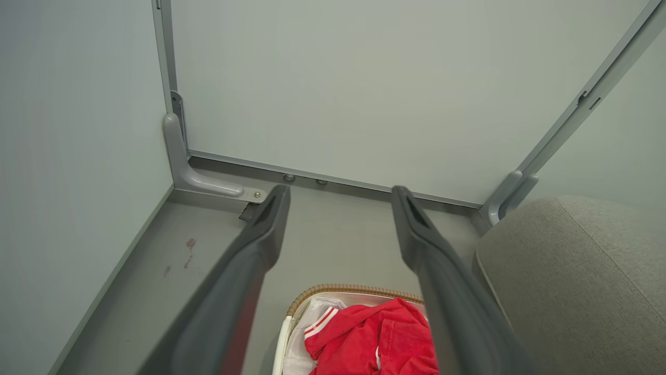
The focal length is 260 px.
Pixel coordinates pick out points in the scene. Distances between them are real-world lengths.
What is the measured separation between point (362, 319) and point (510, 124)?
62.1 centimetres

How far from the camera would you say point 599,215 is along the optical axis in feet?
1.457

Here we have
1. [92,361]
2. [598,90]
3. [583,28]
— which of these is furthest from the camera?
[598,90]

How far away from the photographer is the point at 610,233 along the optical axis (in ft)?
1.346

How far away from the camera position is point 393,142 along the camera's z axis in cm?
68.6

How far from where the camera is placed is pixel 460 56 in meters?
0.551

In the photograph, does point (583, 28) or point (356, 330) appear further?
point (583, 28)

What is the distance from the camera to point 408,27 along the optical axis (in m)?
0.510

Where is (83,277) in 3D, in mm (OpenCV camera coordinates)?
(-349, 139, 327)

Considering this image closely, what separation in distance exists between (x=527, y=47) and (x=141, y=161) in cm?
81.2

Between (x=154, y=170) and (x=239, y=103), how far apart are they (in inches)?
9.28

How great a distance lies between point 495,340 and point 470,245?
86.5cm

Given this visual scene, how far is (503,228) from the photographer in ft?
1.829

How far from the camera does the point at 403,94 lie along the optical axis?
23.65 inches

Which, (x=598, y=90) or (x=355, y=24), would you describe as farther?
(x=598, y=90)

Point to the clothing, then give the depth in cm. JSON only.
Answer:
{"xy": [388, 338], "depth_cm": 38.2}

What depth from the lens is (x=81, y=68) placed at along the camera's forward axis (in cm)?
26.8

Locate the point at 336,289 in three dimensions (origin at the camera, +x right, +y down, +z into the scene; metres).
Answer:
(0.002, 0.185, 0.414)
